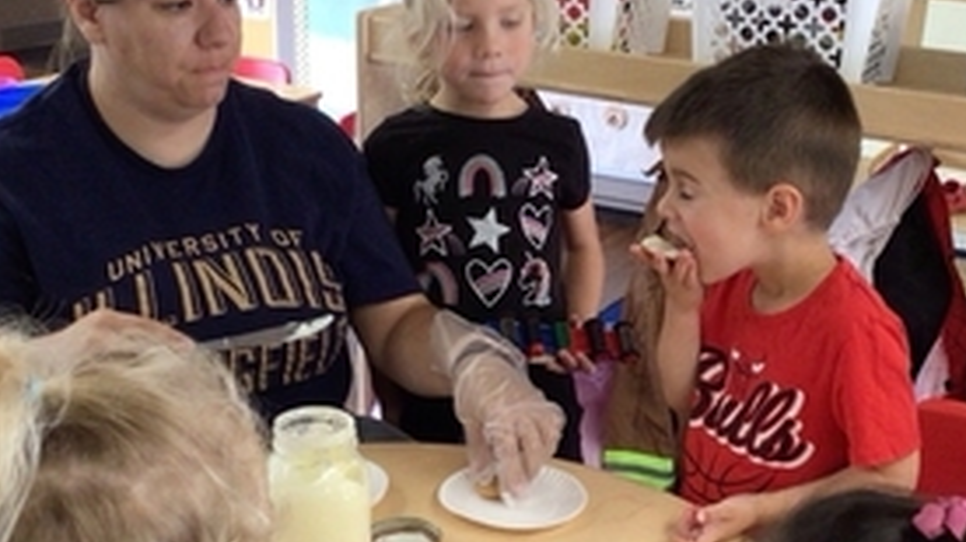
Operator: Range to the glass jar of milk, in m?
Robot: 1.84 m.
